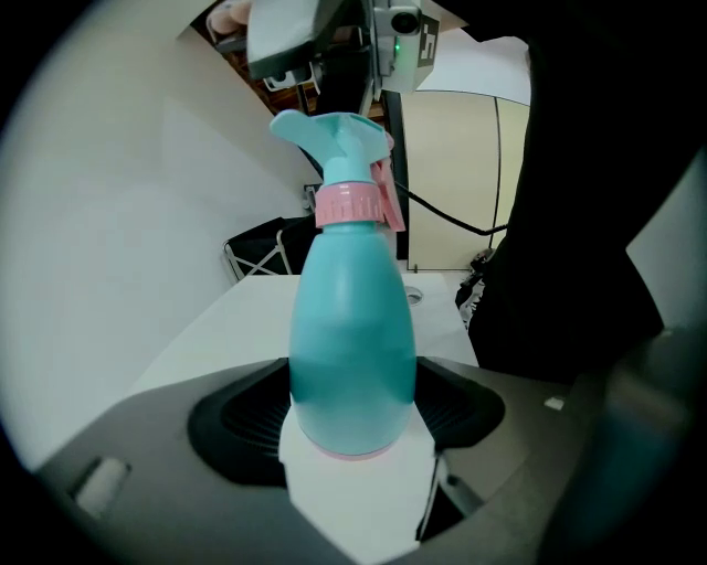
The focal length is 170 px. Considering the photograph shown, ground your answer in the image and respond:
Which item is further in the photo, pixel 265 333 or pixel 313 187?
pixel 313 187

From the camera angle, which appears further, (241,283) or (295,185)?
(295,185)

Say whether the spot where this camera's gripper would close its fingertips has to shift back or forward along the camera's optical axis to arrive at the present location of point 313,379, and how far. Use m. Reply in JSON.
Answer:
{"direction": "back", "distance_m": 0.047}

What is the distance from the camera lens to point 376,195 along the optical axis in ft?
0.211

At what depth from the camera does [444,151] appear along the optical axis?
1.189 meters

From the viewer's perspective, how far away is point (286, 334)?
26.6cm

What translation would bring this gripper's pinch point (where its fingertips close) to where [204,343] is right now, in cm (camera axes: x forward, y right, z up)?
(14.5, -30.8, -7.9)

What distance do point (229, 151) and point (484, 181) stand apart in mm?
2269

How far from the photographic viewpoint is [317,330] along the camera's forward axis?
0.062m

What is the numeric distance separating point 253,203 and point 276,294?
1311mm

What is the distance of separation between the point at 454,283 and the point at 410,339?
1.791 meters

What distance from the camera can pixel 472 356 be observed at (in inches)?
7.43

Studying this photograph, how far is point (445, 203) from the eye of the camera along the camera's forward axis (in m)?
1.417

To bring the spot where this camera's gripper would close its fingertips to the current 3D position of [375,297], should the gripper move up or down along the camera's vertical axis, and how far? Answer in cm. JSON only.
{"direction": "up", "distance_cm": 4.6}

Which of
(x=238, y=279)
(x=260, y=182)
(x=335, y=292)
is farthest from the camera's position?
(x=260, y=182)

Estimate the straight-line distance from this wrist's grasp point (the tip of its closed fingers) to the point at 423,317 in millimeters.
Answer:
198

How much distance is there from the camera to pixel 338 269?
6.1 cm

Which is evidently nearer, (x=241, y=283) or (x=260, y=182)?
(x=241, y=283)

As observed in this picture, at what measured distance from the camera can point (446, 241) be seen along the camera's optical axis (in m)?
1.593

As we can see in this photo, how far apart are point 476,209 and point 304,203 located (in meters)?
2.015

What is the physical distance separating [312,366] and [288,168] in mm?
2259

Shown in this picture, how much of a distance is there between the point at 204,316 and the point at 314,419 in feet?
1.485

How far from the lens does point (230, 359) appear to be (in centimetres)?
22.3

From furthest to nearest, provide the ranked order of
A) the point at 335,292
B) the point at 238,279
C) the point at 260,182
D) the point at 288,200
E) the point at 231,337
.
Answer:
the point at 288,200, the point at 260,182, the point at 238,279, the point at 231,337, the point at 335,292

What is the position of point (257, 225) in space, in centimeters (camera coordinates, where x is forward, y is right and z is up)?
(132.4, -85.6, 46.6)

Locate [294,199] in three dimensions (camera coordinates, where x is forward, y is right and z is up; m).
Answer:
(1.851, -0.730, 0.961)

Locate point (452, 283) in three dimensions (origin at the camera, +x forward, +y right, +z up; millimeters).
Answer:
(1560, 998, -51)
